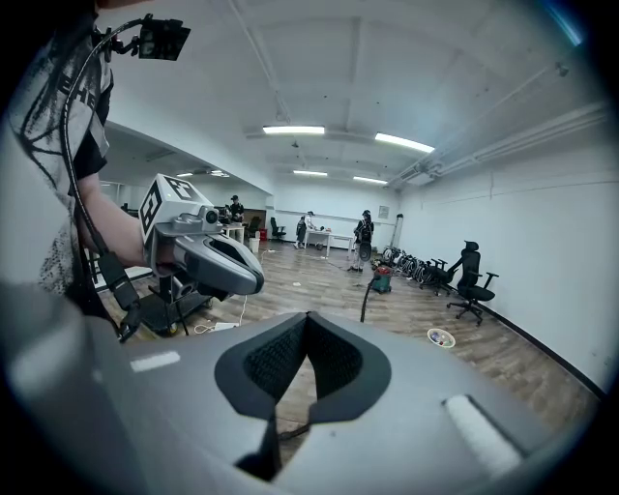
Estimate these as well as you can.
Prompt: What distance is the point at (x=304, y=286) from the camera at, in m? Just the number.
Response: 2.38

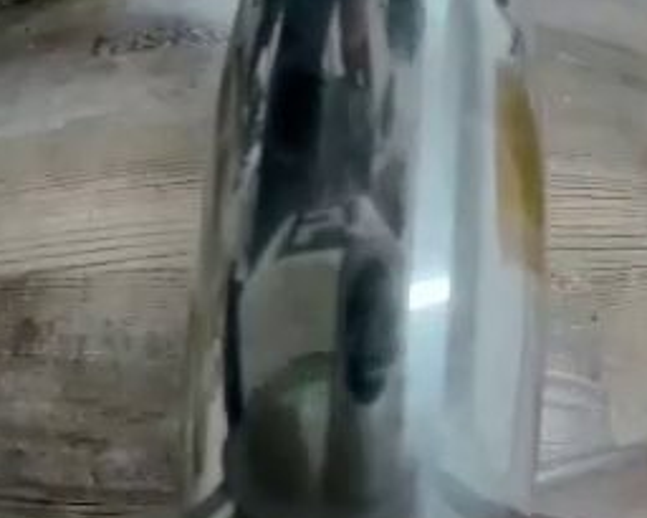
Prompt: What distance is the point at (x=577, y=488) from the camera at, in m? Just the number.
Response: 0.14

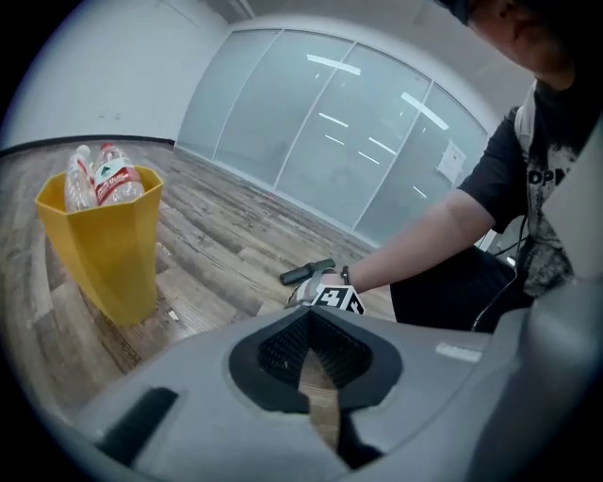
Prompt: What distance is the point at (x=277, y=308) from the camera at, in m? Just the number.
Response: 0.42

